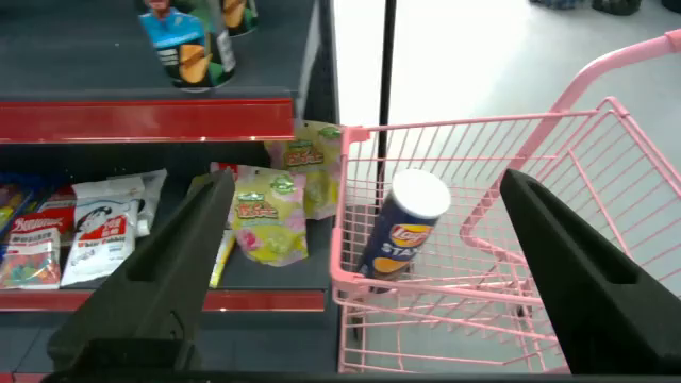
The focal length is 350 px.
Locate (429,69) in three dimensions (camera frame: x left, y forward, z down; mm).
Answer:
(-522, 2064, -711)

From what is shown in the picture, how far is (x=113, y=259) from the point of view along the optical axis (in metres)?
0.682

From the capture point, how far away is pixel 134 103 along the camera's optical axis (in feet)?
1.121

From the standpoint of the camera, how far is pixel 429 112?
1827mm

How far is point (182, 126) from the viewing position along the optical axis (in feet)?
1.134

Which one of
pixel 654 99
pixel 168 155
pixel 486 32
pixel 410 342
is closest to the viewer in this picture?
pixel 168 155

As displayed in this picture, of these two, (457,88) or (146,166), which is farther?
(457,88)

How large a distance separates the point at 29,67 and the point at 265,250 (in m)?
0.413

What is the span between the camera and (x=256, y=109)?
0.337m

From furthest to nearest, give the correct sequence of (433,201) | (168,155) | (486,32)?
(486,32), (168,155), (433,201)

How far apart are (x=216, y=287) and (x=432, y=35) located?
2.188 meters

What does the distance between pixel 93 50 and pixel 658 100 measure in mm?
2405

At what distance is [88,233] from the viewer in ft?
2.295

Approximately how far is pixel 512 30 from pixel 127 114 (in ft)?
8.533

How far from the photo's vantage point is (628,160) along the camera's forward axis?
4.879 feet

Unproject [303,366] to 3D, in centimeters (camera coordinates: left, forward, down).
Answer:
(9.1, 91.9, 44.8)

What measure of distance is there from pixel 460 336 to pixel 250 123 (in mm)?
946

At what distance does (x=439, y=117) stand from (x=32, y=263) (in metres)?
1.640

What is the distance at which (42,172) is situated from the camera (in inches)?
33.00

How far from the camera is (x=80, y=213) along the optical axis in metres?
0.722

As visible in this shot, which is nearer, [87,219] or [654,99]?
[87,219]

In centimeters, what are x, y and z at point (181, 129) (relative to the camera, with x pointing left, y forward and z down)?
(15.3, 34.7, -6.1)

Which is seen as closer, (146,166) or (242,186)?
(242,186)
